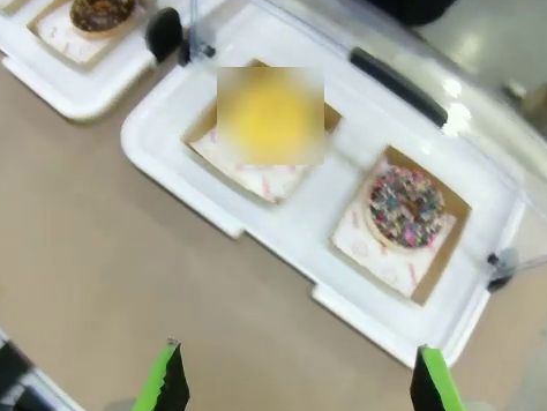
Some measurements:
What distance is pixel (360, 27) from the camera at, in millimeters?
The depth is 357 mm.
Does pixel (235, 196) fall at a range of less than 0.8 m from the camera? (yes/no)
yes
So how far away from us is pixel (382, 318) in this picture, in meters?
Approximately 0.439 m.
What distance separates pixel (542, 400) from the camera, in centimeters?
I'd say 128.5 cm.
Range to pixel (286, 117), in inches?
About 18.5 in from the camera.
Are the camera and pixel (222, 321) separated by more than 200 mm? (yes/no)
yes
